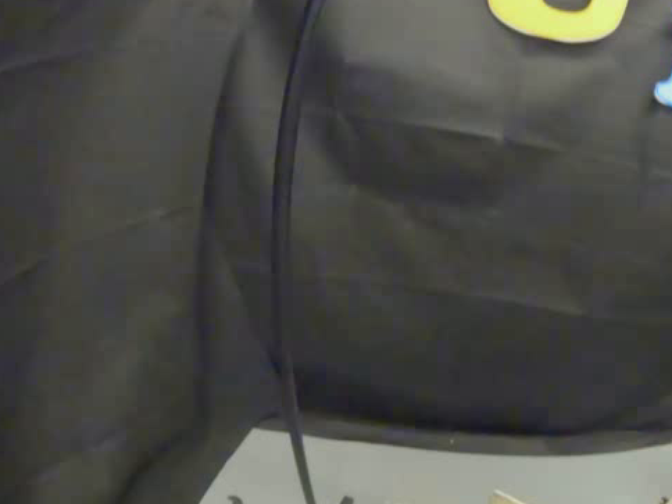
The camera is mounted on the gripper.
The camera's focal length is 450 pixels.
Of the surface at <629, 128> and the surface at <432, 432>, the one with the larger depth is the surface at <432, 432>.
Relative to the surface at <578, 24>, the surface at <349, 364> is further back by 16 inches.
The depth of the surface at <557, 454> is 41 inches.
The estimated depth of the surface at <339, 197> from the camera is 38 inches.
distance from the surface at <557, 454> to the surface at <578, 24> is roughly 51 inches
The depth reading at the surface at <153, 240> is 36 inches.
